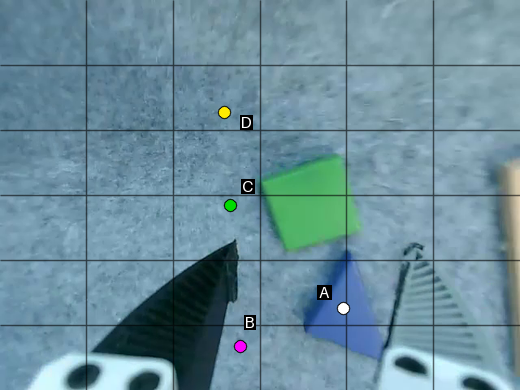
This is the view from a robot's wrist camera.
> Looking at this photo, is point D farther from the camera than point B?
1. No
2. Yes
1.
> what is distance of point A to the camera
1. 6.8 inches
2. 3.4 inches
1.
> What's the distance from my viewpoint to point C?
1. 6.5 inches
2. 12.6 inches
1.
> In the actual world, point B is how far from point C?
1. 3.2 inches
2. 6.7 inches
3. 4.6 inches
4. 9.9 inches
1.
